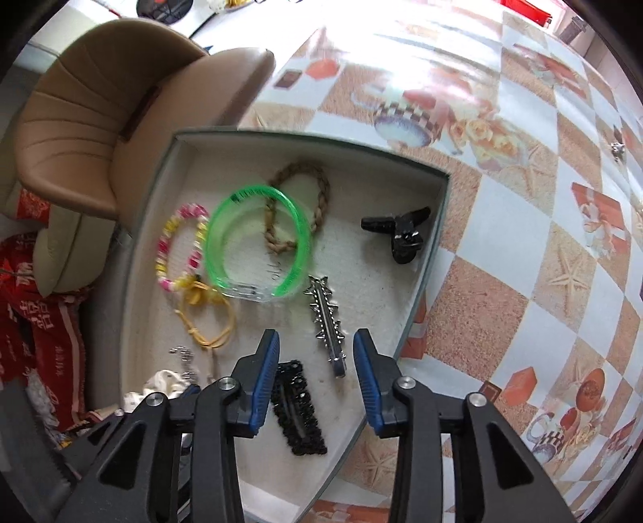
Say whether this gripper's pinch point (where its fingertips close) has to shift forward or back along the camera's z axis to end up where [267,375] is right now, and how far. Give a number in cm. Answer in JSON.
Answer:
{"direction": "back", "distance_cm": 4.0}

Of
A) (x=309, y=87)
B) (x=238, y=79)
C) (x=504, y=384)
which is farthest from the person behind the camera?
(x=238, y=79)

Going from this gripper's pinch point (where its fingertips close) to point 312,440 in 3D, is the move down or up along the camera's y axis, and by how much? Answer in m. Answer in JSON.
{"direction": "down", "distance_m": 0.082}

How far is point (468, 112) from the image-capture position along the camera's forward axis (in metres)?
0.13

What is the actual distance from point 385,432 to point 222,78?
0.57 meters

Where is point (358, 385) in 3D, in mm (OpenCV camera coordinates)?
(28, 72, 148)

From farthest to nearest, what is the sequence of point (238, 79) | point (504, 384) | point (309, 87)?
point (238, 79) → point (309, 87) → point (504, 384)

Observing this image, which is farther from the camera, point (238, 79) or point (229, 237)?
point (238, 79)

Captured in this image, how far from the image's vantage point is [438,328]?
139mm

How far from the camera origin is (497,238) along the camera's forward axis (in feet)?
0.42

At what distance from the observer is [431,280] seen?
0.465 ft

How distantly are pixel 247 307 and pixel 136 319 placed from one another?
122 mm

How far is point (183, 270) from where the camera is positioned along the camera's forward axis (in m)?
0.18

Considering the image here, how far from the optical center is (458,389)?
133mm

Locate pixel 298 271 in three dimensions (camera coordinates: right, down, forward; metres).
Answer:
(-0.009, -0.002, 0.141)

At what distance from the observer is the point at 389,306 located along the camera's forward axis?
0.14m

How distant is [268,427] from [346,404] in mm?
66

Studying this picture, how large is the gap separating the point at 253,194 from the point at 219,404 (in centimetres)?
14.1

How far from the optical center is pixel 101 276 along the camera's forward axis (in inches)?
41.84

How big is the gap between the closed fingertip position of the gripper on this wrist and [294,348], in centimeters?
3.5

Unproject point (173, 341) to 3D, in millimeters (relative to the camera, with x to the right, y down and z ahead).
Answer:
(-124, 59, 187)

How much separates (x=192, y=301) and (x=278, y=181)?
11.0 cm

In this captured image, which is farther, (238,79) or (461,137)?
(238,79)

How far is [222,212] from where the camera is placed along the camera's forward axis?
0.16m

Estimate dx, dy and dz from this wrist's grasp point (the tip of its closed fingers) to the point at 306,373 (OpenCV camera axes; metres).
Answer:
(-0.007, 0.029, 0.027)

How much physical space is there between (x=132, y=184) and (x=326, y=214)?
49.9cm

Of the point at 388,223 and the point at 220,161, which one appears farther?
the point at 220,161
